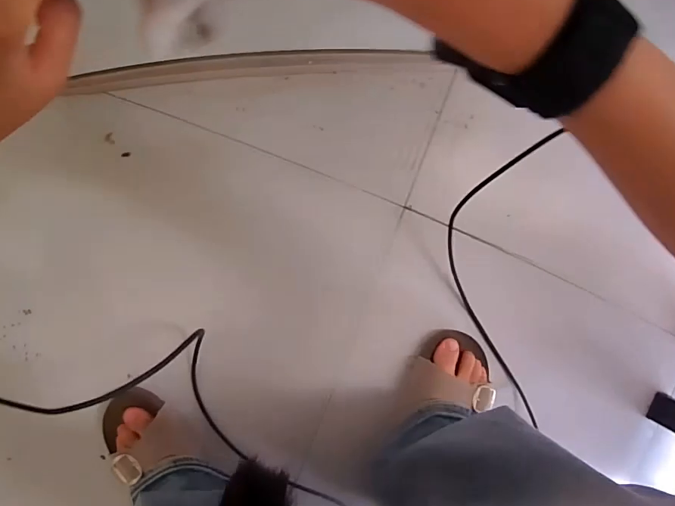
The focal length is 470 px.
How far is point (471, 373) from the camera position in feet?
1.648

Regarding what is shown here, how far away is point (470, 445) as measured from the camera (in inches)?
13.18

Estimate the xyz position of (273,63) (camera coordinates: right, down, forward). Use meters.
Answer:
(-0.070, -0.203, 0.468)

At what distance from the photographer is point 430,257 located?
52.1cm

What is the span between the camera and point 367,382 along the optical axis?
0.513m

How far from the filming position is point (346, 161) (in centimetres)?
50.3

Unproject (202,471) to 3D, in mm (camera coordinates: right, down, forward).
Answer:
(-138, 217, 418)

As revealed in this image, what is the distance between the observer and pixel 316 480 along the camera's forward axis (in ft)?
1.681

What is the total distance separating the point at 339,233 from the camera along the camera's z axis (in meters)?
0.511

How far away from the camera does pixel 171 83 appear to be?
1.475 feet

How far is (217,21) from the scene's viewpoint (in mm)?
195

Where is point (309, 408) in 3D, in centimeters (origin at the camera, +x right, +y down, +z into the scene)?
(-3.3, 17.5, 50.7)
